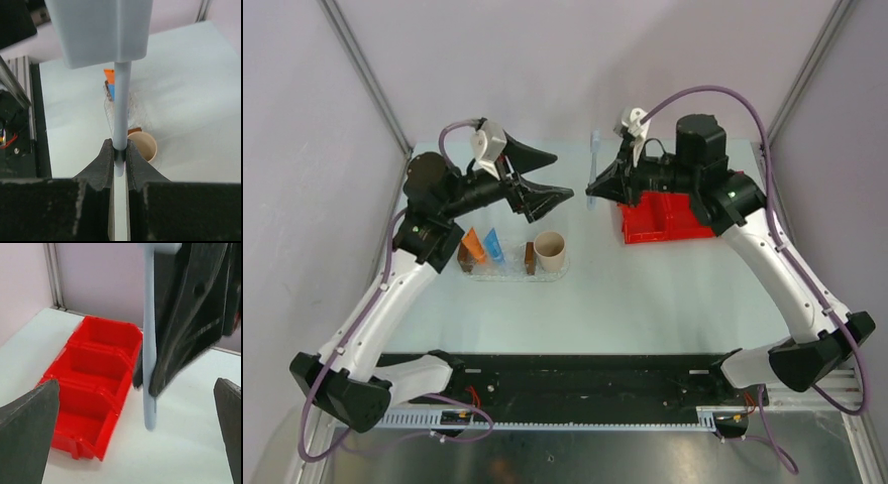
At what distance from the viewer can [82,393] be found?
0.626 m

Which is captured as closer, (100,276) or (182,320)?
(182,320)

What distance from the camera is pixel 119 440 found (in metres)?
0.618

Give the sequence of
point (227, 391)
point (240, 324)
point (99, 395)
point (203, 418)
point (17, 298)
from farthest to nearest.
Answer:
1. point (17, 298)
2. point (203, 418)
3. point (99, 395)
4. point (240, 324)
5. point (227, 391)

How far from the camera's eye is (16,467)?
4.01 inches

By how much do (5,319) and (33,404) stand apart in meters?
0.771

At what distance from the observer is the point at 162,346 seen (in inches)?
7.87

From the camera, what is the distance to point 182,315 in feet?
0.629

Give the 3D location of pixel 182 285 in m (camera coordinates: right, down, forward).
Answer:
(0.041, -0.051, 0.188)

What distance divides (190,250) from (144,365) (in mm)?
83

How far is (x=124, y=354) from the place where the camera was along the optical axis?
703mm

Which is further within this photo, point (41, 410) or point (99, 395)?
point (99, 395)

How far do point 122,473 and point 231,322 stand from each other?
43.1 cm

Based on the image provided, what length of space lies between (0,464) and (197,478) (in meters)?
0.535

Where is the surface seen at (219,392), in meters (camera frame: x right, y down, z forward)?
(0.047, 0.014, 0.139)

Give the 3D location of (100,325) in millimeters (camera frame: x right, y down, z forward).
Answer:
(-53, -106, 803)

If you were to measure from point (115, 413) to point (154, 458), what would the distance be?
0.121 meters

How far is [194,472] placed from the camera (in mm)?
564

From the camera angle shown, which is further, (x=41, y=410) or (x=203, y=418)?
(x=203, y=418)

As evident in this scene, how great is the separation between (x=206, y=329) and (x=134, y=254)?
0.655 m

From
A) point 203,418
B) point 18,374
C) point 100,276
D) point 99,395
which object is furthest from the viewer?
point 100,276

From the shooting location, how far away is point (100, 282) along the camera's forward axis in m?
0.918

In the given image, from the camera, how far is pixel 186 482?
1.814 ft
